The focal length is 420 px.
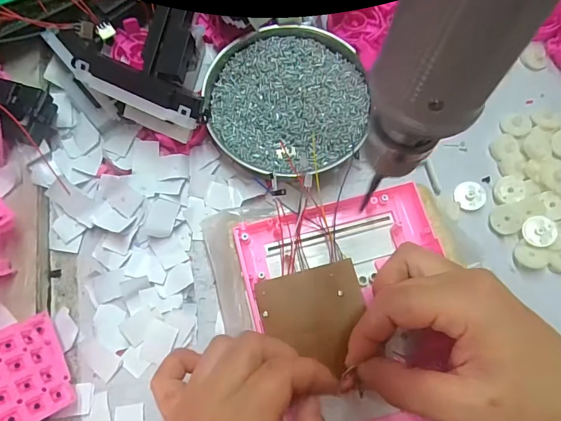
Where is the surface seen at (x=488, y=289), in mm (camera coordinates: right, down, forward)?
(97, 37, 196)

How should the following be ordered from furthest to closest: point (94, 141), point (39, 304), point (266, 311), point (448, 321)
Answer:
point (94, 141), point (39, 304), point (266, 311), point (448, 321)

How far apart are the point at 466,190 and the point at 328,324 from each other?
0.159m

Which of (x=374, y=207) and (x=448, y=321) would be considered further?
(x=374, y=207)

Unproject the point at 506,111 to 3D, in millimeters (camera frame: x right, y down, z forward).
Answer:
(192, -84, 356)

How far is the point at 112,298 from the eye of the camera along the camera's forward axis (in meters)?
0.308

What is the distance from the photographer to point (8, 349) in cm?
26.3

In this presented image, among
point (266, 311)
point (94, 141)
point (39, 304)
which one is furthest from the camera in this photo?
point (94, 141)

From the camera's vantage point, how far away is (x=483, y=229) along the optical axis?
0.325 meters

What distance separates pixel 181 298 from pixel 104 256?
0.229 ft

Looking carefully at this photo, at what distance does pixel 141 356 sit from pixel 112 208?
113mm

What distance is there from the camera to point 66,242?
324mm

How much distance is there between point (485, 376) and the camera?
188 mm

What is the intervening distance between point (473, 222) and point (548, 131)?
0.339ft

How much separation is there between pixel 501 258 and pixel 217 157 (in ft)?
0.771

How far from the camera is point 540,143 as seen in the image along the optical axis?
1.108 feet

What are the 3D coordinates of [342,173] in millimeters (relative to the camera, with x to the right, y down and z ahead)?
(51, -30, 343)

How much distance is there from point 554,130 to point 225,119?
0.271 m

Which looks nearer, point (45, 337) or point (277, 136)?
point (45, 337)

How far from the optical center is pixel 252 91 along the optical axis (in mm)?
356

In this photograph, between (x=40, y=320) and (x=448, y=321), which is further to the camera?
(x=40, y=320)

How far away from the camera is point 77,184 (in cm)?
32.9

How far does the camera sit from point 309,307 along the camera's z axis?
273mm
